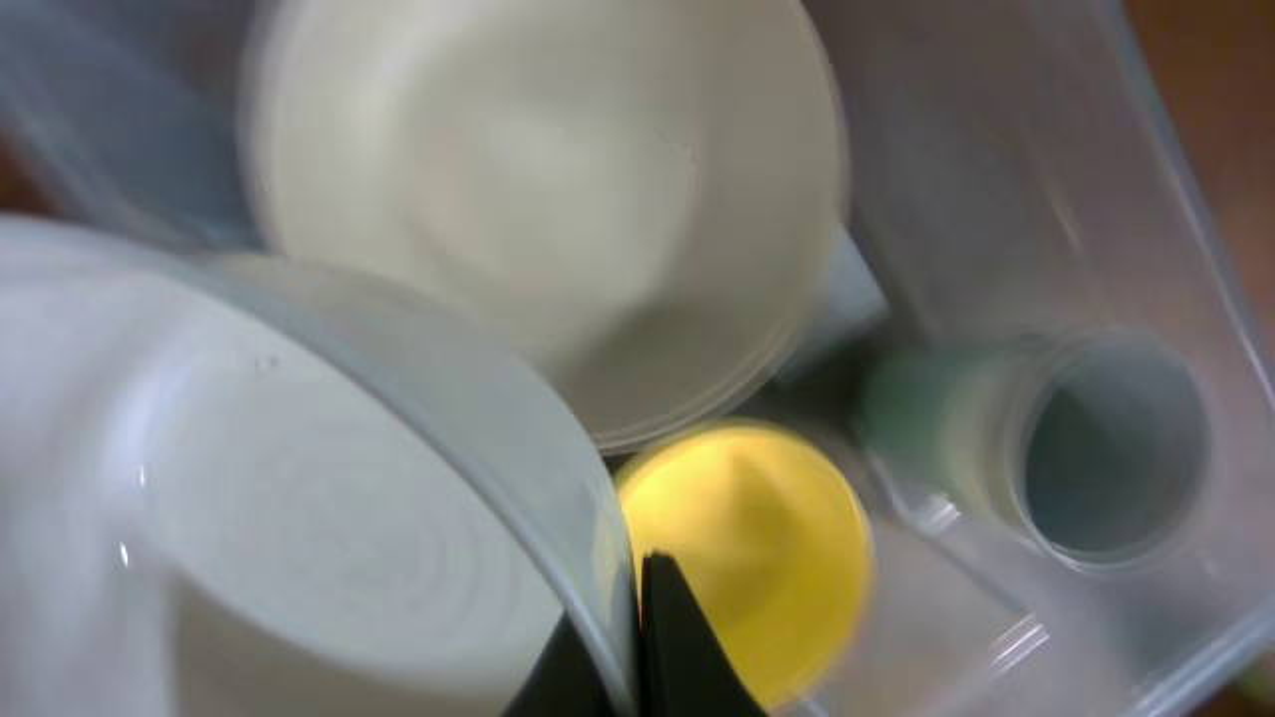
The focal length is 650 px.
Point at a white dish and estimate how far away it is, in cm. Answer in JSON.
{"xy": [554, 158], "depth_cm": 26.9}
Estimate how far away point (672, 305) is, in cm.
27.9
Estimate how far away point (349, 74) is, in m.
0.225
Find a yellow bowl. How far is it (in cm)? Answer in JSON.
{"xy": [738, 498], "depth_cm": 30.0}
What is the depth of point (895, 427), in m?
0.279
